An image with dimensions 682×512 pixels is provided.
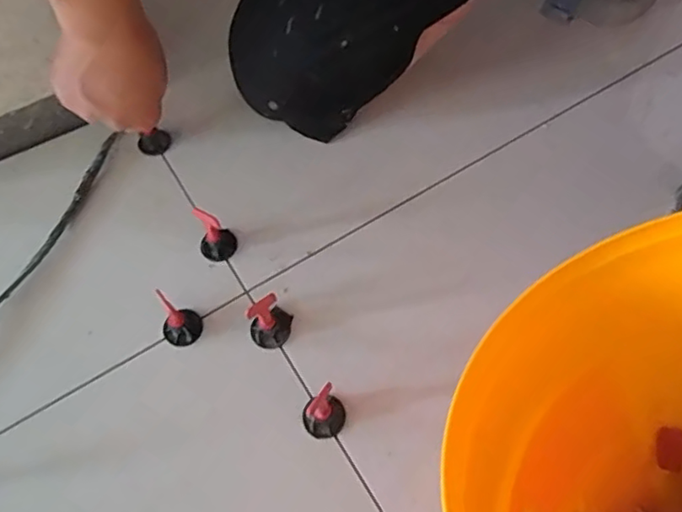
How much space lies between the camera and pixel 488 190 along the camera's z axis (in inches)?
20.97

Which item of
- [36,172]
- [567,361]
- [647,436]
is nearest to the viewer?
[567,361]

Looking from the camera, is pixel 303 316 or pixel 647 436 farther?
pixel 303 316

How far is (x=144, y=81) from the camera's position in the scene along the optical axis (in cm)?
46.2

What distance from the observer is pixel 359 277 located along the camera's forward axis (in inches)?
19.43

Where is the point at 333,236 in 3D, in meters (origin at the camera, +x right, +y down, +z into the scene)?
(-0.006, -0.017, 0.510)

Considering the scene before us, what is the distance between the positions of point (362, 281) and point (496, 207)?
0.140 m

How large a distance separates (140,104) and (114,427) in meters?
0.251

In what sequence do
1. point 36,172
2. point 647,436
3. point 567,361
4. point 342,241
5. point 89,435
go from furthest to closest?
point 36,172
point 342,241
point 89,435
point 647,436
point 567,361

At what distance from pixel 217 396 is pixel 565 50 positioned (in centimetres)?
46.0

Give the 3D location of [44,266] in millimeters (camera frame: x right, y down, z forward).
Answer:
(-249, 9, 500)

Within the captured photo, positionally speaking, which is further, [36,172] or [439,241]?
[36,172]

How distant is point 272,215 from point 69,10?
22.2cm

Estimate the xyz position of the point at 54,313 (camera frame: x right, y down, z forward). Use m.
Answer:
(-0.231, 0.046, 0.482)

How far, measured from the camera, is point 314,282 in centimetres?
49.2

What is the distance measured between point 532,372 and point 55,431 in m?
0.350

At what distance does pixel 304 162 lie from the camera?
55.0 cm

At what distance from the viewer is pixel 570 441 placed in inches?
12.38

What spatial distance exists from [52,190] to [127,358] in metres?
0.217

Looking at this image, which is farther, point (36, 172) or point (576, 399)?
point (36, 172)

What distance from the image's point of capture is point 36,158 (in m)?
0.570

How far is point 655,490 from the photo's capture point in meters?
0.353

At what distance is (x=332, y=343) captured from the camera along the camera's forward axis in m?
0.470
